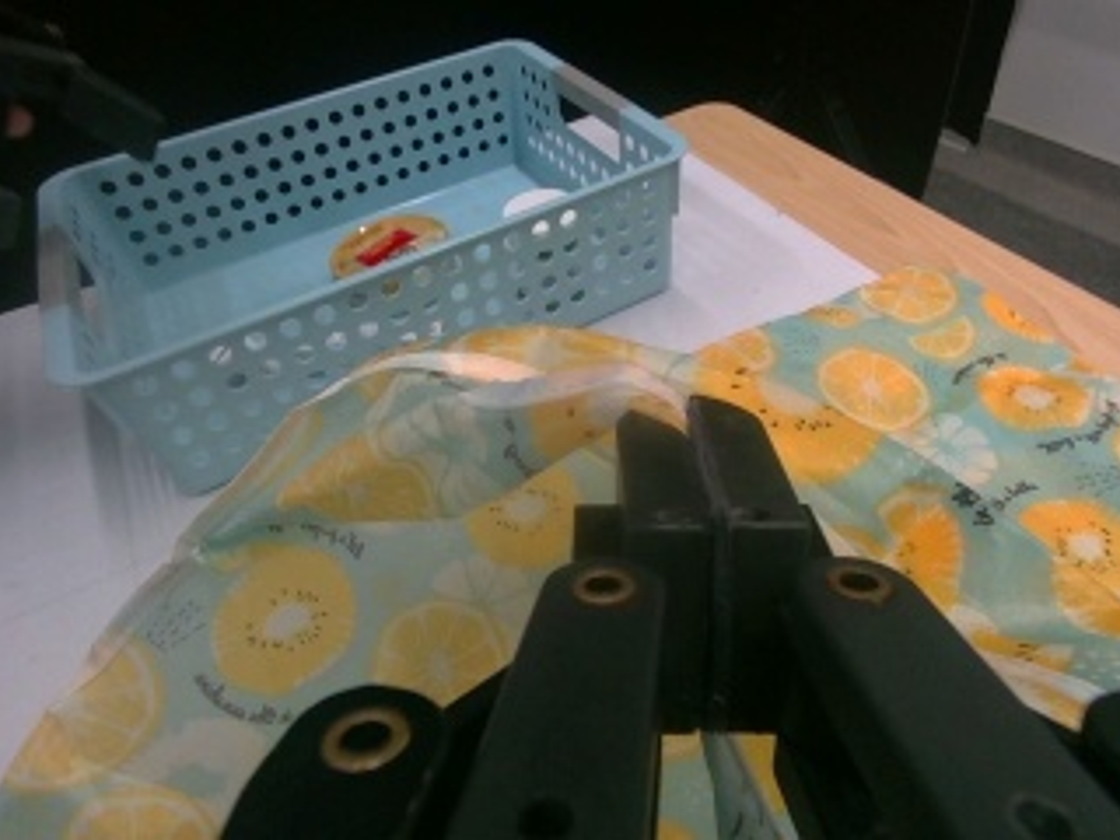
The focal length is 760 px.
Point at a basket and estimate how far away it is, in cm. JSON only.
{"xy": [225, 365], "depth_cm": 31.4}
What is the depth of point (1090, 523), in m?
0.292
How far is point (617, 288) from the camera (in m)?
0.406
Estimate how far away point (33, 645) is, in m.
0.301
